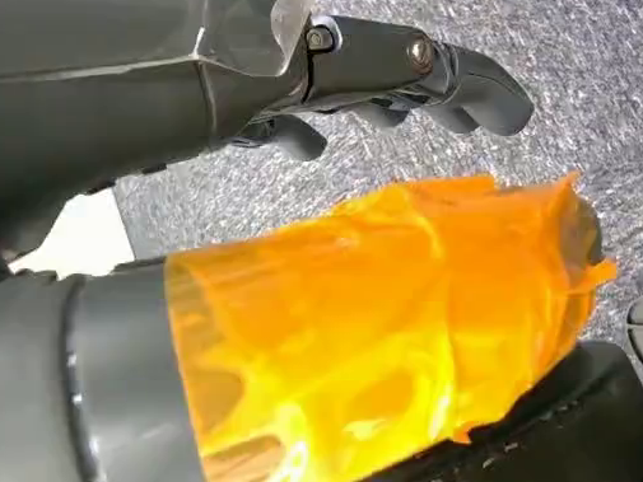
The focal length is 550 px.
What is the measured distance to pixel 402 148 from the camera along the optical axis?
55.1 centimetres

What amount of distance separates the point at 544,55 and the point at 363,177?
0.23 m

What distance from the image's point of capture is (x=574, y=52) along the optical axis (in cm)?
42.1

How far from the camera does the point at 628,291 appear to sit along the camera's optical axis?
0.41 m

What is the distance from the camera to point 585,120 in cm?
42.2

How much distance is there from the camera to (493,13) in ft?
1.53

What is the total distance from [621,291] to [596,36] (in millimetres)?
204

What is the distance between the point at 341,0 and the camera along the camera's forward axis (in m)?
0.58

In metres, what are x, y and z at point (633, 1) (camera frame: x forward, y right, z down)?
(0.385, 0.233, -0.180)

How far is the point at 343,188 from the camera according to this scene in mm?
616

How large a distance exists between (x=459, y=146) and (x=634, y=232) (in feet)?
0.58

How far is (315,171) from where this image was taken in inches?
25.23

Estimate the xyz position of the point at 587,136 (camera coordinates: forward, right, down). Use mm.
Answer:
(421, 215, -85)

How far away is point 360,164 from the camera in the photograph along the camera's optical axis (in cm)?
59.2

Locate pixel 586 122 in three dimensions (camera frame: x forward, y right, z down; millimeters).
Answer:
(421, 214, -96)
